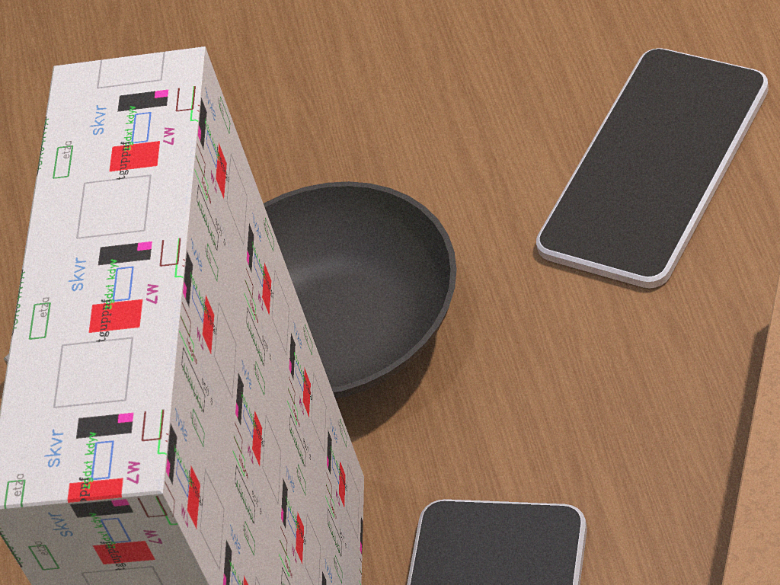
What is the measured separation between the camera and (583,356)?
1033 mm

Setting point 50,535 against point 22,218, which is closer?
point 50,535

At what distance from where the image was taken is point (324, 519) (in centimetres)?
91.0

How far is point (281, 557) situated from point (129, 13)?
51.0 cm

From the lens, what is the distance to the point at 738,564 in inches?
35.08

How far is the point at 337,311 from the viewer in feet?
3.523

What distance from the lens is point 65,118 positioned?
779mm

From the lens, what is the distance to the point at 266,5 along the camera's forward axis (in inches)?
48.31

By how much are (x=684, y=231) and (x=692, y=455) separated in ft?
0.414

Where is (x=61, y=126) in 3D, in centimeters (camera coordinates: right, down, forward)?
(-11.9, -6.0, 77.7)

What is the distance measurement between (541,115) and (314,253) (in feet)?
0.475

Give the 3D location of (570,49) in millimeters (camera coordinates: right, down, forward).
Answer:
(97, -131, 1159)

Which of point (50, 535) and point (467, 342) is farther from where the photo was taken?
point (467, 342)

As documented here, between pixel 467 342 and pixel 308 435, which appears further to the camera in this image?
pixel 467 342

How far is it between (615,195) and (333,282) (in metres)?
0.149

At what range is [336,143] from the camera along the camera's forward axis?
45.28 inches

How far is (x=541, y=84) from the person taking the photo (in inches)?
45.17
